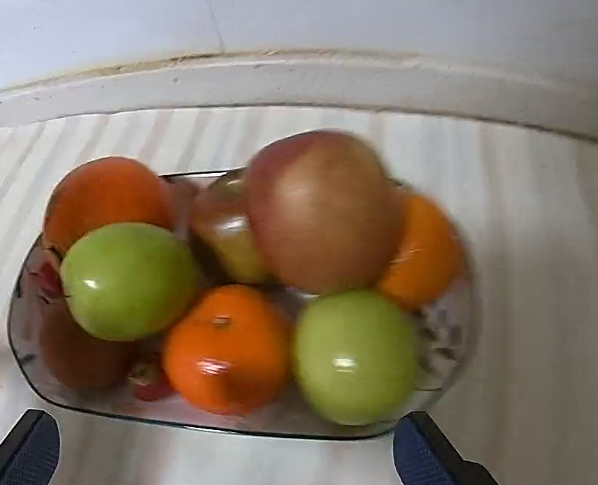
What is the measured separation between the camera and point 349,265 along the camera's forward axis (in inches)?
6.09

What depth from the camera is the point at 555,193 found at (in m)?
0.28

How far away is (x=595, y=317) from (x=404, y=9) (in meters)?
0.23

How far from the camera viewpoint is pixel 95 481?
198 millimetres

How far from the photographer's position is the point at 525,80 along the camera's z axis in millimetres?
281

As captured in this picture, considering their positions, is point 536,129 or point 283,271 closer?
point 283,271

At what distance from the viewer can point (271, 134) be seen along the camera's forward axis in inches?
12.82

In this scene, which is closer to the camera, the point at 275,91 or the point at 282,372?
the point at 282,372

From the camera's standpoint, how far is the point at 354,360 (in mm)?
164

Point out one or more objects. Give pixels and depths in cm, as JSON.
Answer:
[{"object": "plate", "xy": [25, 308], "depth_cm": 23.5}]

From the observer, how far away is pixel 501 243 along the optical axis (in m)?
0.26

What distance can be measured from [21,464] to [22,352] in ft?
0.56

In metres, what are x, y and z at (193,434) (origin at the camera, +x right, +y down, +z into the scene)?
(-0.053, 0.099, 0.212)

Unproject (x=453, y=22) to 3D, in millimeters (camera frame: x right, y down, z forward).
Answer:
(109, -150, 266)

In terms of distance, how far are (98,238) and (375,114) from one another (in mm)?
234

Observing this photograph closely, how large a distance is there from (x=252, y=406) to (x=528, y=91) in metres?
0.28

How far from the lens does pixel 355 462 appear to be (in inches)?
7.80

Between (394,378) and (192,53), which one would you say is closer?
(394,378)
